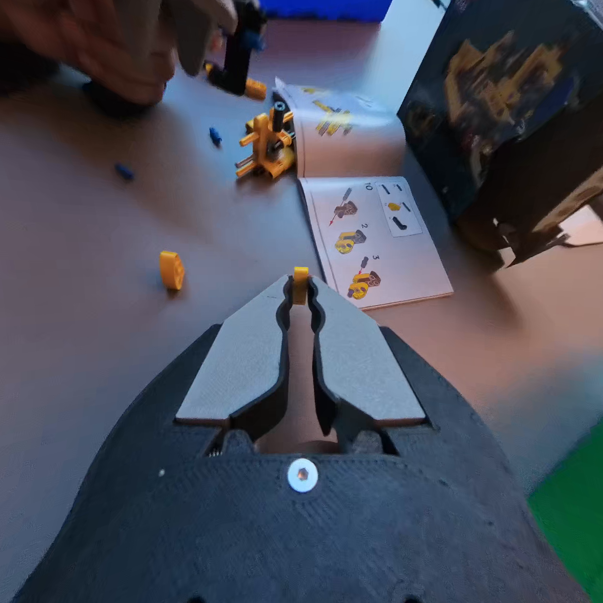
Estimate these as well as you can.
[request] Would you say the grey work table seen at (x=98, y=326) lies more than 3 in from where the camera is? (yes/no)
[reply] yes
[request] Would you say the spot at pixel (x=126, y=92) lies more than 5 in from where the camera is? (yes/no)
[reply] yes
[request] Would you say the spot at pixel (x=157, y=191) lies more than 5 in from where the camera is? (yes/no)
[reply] yes
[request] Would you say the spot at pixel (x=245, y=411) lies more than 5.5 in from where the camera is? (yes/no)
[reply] no
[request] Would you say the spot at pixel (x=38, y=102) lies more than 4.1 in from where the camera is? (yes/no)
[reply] yes
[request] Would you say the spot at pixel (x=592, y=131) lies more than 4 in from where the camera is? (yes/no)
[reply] yes
